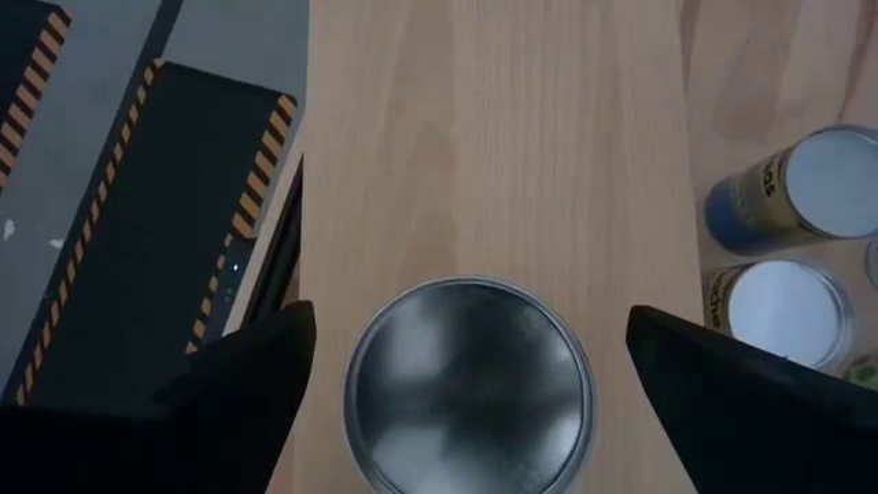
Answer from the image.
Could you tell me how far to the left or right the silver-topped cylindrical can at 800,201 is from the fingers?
To line the gripper up with the silver-topped cylindrical can at 800,201, it needs to move 19.8 cm to the right.
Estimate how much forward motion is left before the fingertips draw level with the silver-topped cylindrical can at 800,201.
The axial distance from the jaws to the silver-topped cylindrical can at 800,201 is 15.4 cm.
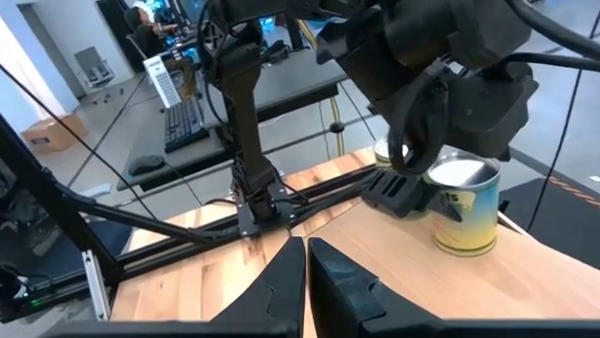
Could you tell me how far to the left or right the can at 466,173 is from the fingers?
To line the gripper up with the can at 466,173, it needs to move 18.3 cm to the right.
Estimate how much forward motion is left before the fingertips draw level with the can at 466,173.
The axial distance from the jaws to the can at 466,173 is 23.1 cm.
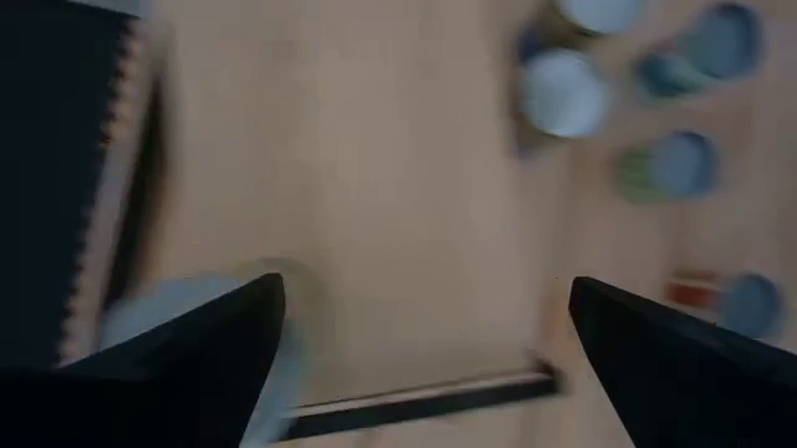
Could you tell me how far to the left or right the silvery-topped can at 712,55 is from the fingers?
To line the gripper up with the silvery-topped can at 712,55, it needs to move 25.3 cm to the right.
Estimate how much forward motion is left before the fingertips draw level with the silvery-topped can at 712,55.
The axial distance from the jaws to the silvery-topped can at 712,55 is 27.1 cm.
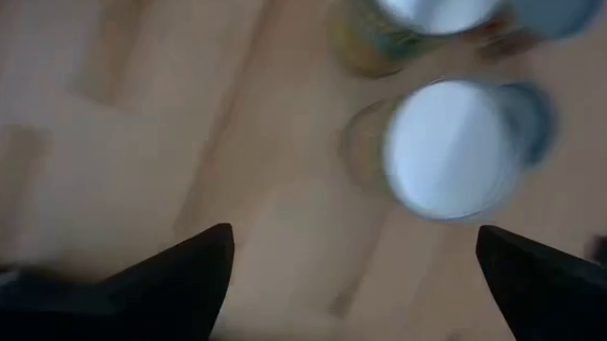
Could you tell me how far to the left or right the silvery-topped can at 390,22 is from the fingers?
To line the gripper up with the silvery-topped can at 390,22, it needs to move 1.6 cm to the right.
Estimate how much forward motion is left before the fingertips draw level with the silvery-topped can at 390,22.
The axial distance from the jaws to the silvery-topped can at 390,22 is 7.2 cm.
